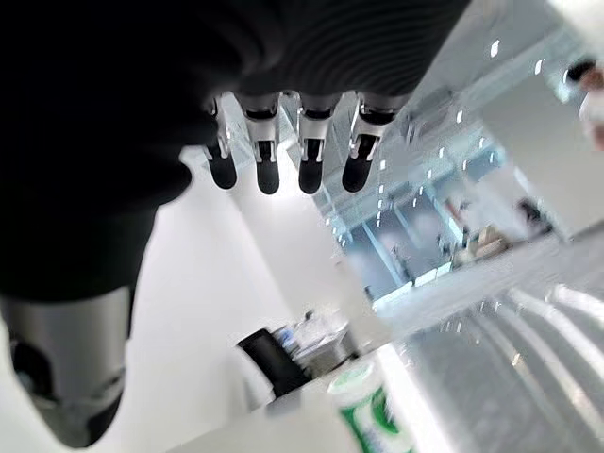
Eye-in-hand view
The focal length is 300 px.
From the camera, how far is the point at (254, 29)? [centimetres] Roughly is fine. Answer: 5 centimetres.
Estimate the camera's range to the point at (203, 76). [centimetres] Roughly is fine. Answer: 5 centimetres.
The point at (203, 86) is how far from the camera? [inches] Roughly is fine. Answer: 2 inches.
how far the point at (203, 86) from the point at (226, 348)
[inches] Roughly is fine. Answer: 56 inches.
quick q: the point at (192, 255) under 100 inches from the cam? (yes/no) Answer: Yes.
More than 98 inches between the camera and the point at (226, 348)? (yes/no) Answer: No.
